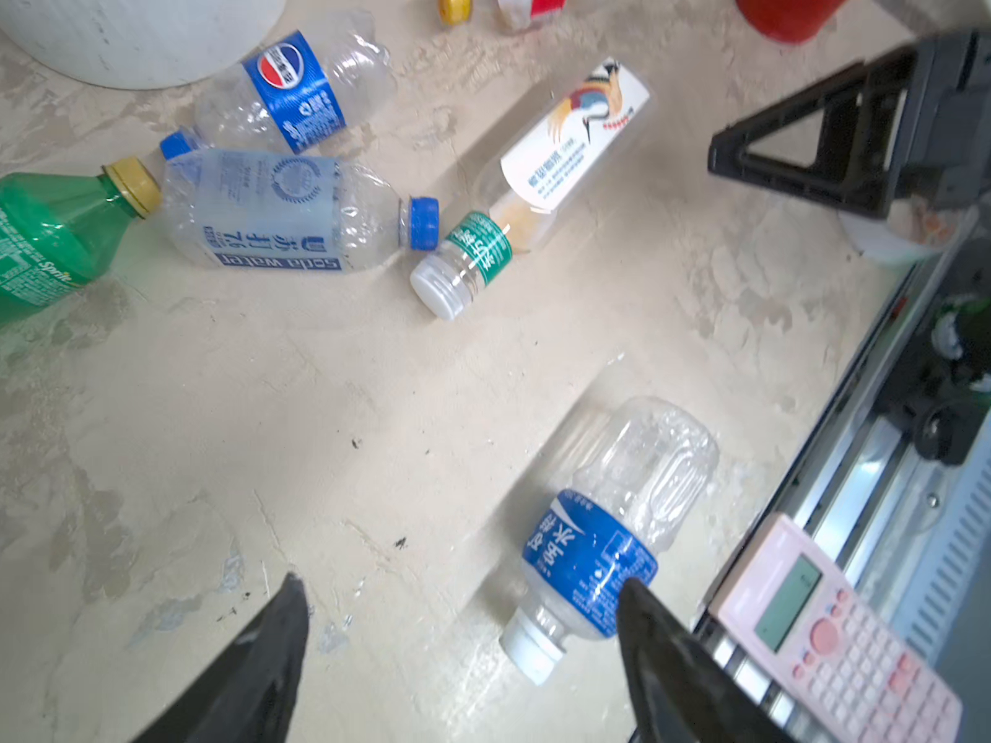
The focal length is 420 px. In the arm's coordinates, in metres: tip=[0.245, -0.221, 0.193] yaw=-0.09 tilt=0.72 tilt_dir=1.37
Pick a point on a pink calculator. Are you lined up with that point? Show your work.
Pink calculator: pixel (788, 607)
Spot straight below the gripper: (430, 517)
Offset right in the picture ≈ 0.234 m
Offset up in the picture ≈ -0.055 m
Picture right, in the arm's axes = (cos(yaw), sin(yaw)) = (cos(-0.09), sin(-0.09)) = (0.996, -0.090)
Picture up, in the arm's axes = (-sin(yaw), cos(yaw)) = (0.090, 0.996)
Move = offset right · picture right + offset up · picture up = 0.234 · (0.996, -0.090) + (-0.055) · (0.090, 0.996) = (0.228, -0.076) m
Goal = tip + move = (0.245, -0.221) + (0.228, -0.076) = (0.473, -0.297) m
Length of the move = √(0.228² + (-0.076)²) = 0.240 m
Lined up (within 0.02 m)? 0.240 ≥ 0.02, so no
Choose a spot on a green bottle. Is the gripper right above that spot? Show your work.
Green bottle: pixel (16, 243)
Spot straight below the gripper: (430, 517)
Offset right in the picture ≈ -0.221 m
Offset up in the picture ≈ 0.137 m
Picture right, in the arm's axes = (cos(yaw), sin(yaw)) = (cos(-0.09), sin(-0.09)) = (0.996, -0.090)
Picture up, in the arm's axes = (-sin(yaw), cos(yaw)) = (0.090, 0.996)
Move = offset right · picture right + offset up · picture up = -0.221 · (0.996, -0.090) + 0.137 · (0.090, 0.996) = (-0.208, 0.156) m
Goal = tip + move = (0.245, -0.221) + (-0.208, 0.156) = (0.037, -0.065) m
Length of the move = √((-0.208)² + 0.156²) = 0.260 m
Lined up (within 0.02 m)? 0.260 ≥ 0.02, so no
